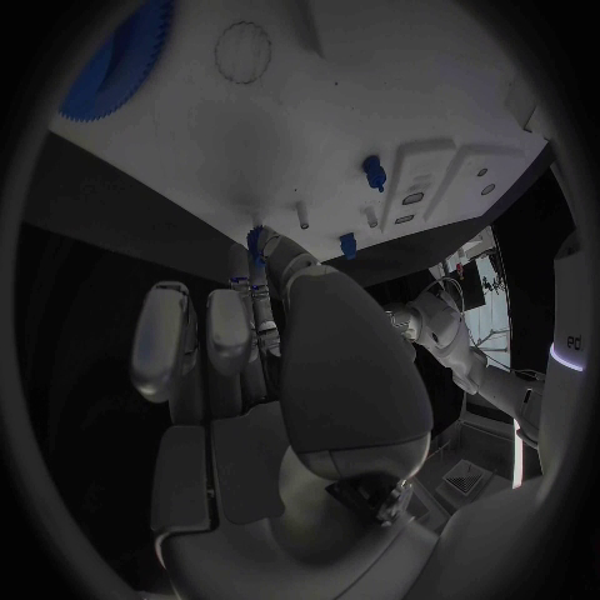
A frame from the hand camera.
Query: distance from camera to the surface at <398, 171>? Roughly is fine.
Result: 4 in
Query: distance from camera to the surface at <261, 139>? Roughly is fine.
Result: 3 in
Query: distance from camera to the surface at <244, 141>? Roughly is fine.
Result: 3 in
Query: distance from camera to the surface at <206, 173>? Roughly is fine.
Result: 3 in
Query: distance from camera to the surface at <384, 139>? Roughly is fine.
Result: 3 in
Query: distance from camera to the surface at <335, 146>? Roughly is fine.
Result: 4 in
